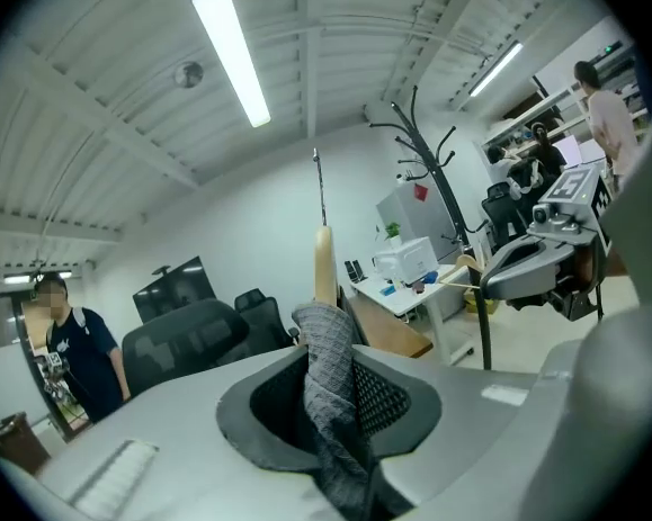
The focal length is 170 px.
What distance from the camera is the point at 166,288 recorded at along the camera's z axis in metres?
1.383

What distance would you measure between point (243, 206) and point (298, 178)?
733mm

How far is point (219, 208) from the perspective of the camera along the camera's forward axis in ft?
5.803

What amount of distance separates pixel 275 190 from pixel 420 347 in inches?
76.81

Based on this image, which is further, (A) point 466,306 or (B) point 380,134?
(B) point 380,134

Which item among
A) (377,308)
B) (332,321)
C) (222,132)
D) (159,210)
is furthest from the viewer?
(159,210)

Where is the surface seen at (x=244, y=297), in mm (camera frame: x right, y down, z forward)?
(-835, 392, 1630)

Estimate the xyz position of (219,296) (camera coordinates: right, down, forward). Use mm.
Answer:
(-1258, 439, 1777)

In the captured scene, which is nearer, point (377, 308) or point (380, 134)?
point (377, 308)

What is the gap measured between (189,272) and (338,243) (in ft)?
5.331

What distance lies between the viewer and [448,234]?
1499 mm

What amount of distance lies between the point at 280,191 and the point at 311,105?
39.49 inches

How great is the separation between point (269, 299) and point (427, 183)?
1987 mm

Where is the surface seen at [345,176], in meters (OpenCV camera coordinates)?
(0.239, -1.017, 1.908)

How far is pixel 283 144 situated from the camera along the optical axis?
1832 mm

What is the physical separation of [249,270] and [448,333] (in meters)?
2.168

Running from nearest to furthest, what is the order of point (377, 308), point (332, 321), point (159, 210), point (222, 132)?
point (332, 321), point (377, 308), point (222, 132), point (159, 210)

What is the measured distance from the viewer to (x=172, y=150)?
116.7cm

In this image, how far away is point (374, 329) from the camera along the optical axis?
0.852 m

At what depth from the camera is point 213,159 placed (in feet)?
5.381

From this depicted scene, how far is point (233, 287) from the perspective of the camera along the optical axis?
179.6 cm

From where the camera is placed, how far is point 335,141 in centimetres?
188.9
